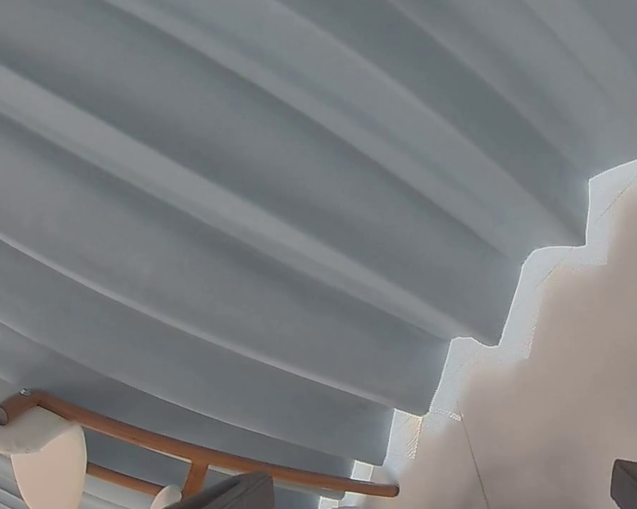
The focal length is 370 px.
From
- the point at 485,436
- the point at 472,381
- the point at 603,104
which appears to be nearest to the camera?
the point at 603,104

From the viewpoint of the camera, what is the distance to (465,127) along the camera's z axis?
15.64 inches

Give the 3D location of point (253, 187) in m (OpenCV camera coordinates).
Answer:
(-0.081, -0.082, 0.465)

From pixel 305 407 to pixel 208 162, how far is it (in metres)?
0.469

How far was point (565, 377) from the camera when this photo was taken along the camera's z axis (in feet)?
1.293

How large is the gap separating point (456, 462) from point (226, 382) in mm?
427

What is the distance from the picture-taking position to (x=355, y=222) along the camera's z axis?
49.8cm

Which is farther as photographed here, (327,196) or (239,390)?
(239,390)

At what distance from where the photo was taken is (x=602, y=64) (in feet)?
1.073

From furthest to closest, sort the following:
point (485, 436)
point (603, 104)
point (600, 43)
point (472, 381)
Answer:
point (472, 381) > point (485, 436) > point (603, 104) > point (600, 43)

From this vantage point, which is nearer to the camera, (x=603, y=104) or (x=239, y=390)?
(x=603, y=104)

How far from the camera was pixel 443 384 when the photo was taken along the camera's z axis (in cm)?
64.5

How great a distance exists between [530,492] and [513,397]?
0.147 m

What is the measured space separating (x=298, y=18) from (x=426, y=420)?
0.681m

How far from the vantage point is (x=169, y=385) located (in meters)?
0.630

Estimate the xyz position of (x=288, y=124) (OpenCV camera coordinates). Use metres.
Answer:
(-0.043, -0.165, 0.478)

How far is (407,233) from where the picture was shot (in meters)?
0.516

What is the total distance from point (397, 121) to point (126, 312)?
1.779 ft

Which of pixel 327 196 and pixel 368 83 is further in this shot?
pixel 327 196

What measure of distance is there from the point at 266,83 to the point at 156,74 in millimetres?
137

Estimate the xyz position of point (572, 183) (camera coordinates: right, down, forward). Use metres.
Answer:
(0.375, -0.121, 0.467)

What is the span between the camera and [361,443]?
27.38 inches

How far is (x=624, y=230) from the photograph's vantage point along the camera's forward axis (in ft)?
1.301
